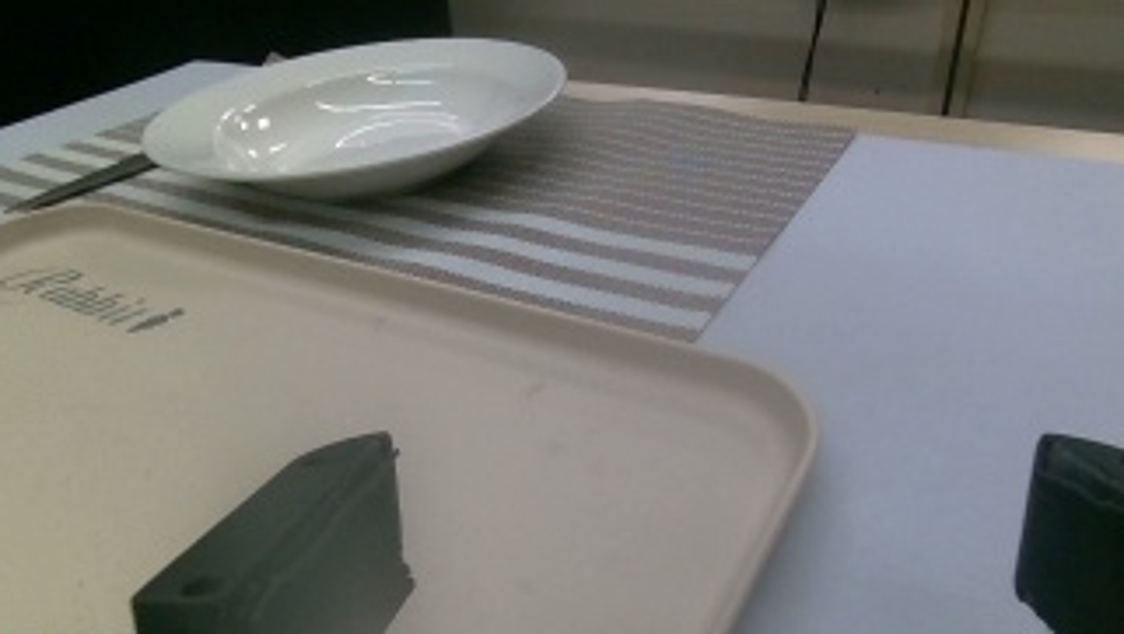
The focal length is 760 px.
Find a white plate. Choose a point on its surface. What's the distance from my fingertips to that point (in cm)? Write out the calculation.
Where the fingertips would meet: at (699, 464), depth ≈ 11.2 cm
White plate: at (355, 120), depth ≈ 43.9 cm
Forward = object depth - fingertip depth = 43.9 - 11.2 = 32.7 cm
Right of the fingertips ≈ -17.3 cm
Down from the fingertips ≈ -18.0 cm
Total distance = √(forward² + right² + down²) = √(32.7² + (-17.3)² + (-18.0)²) = 41.1 cm
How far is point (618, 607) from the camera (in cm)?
17.9
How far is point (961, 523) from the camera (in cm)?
19.5
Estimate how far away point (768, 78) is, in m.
1.48
